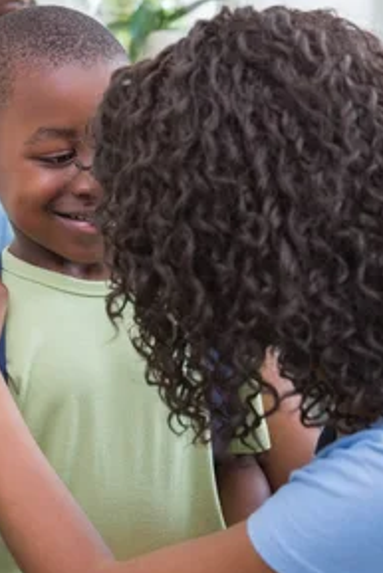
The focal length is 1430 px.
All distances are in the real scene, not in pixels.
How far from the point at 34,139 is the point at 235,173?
306 millimetres

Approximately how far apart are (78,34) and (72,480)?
34cm

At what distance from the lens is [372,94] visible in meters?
0.79

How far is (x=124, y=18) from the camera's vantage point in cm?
513

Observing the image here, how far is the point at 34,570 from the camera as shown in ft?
2.80

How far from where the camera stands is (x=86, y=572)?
32.9 inches

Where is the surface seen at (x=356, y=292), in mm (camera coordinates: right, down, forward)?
(91, 3, 787)

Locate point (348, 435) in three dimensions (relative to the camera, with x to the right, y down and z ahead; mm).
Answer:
(91, 86, 827)

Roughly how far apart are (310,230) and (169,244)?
8 cm

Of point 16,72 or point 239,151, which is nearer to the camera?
point 239,151

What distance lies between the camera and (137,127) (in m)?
0.82

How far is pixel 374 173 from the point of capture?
785 millimetres

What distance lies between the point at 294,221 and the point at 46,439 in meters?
0.31

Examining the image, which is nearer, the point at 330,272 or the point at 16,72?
the point at 330,272

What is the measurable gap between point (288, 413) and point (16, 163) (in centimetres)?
28

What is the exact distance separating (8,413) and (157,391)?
0.47 feet

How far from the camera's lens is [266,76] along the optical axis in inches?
31.1

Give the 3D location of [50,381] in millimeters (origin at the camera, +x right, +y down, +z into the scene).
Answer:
(-98, 66, 996)

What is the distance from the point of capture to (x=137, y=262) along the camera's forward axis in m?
0.83

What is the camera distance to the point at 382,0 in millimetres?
5383

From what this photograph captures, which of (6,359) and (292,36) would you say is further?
(6,359)
